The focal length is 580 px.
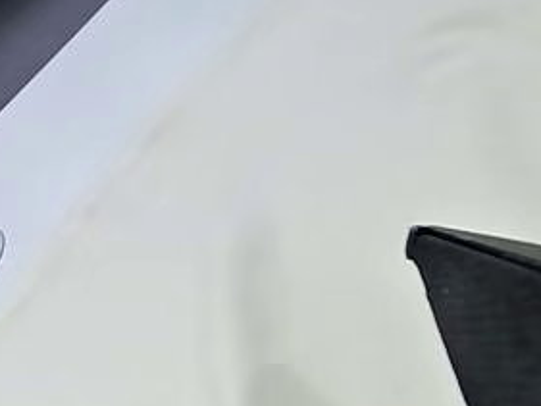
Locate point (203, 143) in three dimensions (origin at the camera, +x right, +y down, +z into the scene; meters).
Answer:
(-0.033, -0.029, 0.283)

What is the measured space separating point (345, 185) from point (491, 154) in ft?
0.150

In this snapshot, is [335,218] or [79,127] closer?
[335,218]

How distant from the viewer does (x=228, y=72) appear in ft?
1.073

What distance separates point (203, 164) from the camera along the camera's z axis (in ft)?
0.883

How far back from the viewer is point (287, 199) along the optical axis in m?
0.222

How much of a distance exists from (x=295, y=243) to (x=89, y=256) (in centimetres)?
10.7

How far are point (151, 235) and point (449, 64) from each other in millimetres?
134

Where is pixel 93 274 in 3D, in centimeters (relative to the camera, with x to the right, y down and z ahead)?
(-7.7, 3.1, 24.4)

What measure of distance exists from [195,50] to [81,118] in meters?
0.088

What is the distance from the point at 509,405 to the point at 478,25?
0.645 feet

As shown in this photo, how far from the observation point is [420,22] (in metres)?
0.268

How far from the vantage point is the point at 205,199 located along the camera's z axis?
0.813ft

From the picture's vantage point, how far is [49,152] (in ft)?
1.199

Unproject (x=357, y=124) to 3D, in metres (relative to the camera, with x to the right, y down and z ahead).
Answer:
(0.032, -0.030, 0.237)

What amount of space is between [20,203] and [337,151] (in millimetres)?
203

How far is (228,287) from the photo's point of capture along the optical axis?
20.0 centimetres

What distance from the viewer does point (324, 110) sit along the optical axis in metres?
0.255

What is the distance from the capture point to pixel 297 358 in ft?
0.544
